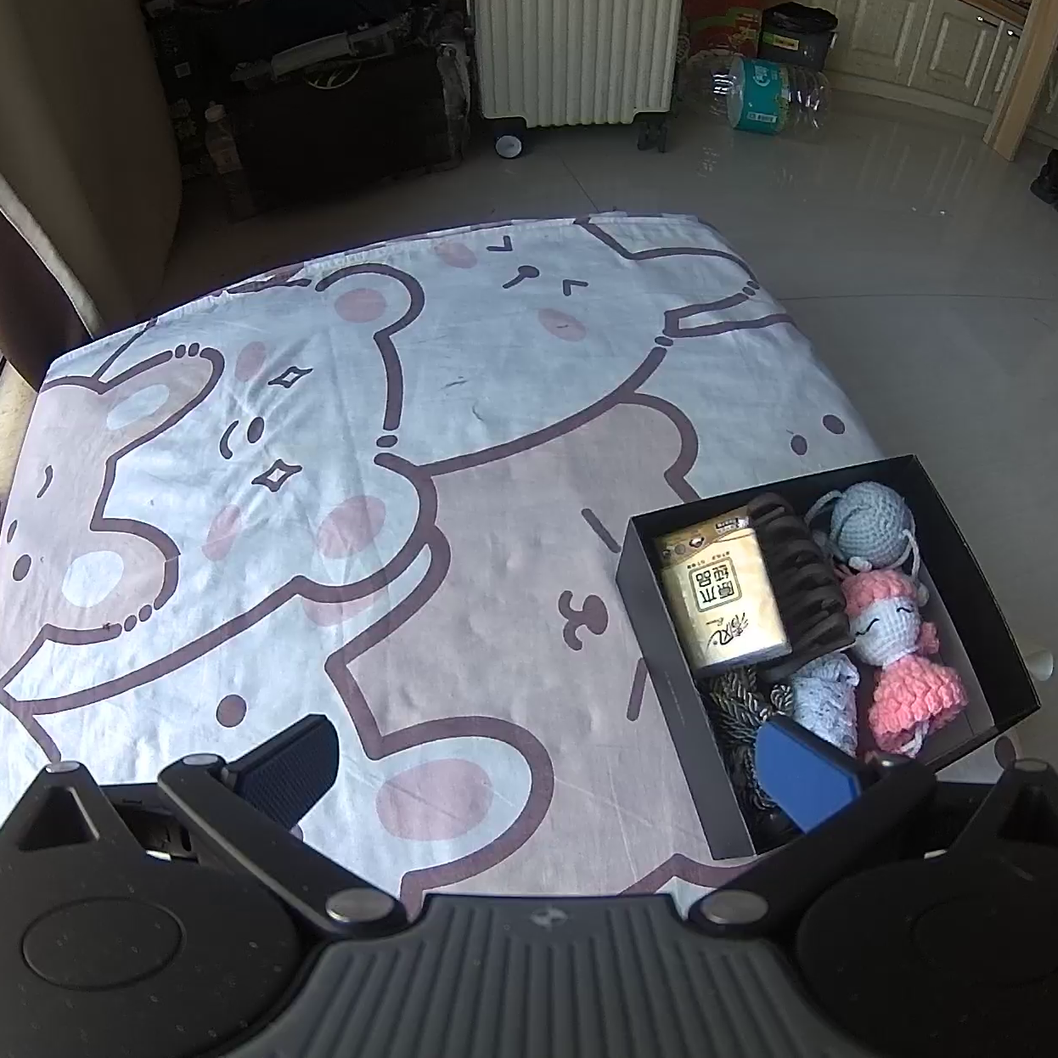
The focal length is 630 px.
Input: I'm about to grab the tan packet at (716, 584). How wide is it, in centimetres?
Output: 5.2 centimetres
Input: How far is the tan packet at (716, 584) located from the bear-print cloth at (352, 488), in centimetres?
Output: 24.7 centimetres
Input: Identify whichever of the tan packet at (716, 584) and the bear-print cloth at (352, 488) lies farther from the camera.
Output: the bear-print cloth
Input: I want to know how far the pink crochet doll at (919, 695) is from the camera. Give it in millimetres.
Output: 290 millimetres
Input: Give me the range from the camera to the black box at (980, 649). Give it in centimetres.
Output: 31.9 centimetres
